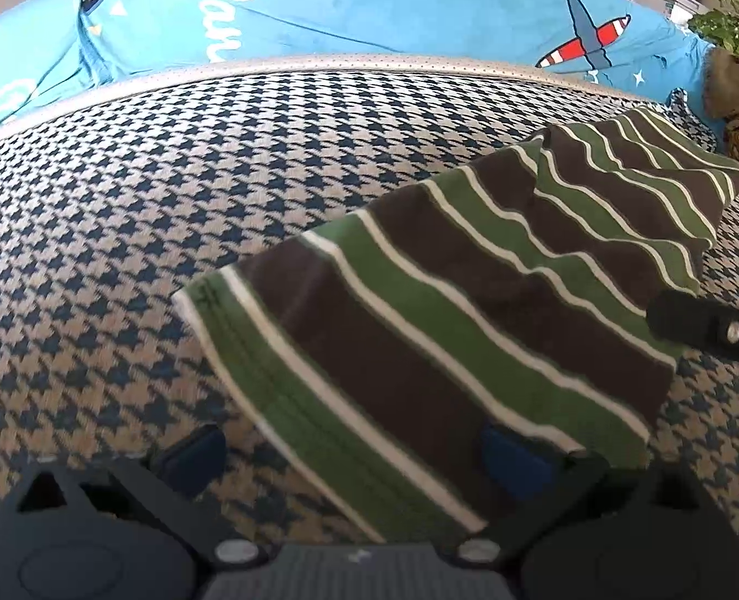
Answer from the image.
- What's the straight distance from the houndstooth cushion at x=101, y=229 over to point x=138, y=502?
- ~9.1 inches.
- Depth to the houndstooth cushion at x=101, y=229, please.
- ~9.0 inches.
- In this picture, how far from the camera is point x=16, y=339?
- ~6.7 inches.
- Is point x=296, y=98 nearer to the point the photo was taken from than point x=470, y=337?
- No.
